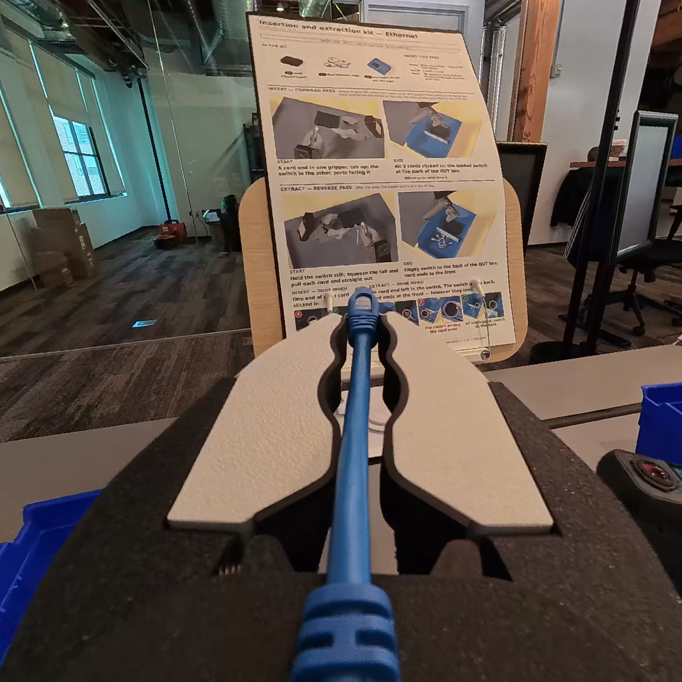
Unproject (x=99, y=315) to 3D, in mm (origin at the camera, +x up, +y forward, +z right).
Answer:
(232, 3455, -2061)

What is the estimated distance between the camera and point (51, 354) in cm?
269.2

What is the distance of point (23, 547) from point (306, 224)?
369 mm

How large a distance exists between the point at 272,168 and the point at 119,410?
1950 millimetres

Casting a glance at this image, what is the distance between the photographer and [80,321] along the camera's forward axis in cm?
332.0

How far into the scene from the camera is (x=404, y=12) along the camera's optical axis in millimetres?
3420

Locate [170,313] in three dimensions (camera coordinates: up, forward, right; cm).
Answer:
(24.3, 339.6, -144.4)

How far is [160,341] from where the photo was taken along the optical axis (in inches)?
111.18

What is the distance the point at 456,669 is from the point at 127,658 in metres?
0.038

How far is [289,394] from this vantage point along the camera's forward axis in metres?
0.091

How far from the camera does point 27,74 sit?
5.162 metres

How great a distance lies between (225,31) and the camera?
5105 millimetres

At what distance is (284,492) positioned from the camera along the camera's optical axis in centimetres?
6.9

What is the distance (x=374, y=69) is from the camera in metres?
0.468

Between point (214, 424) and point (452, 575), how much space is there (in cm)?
5.5

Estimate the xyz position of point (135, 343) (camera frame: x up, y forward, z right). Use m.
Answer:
(-0.015, 2.794, -1.426)

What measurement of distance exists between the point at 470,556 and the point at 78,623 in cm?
5.5
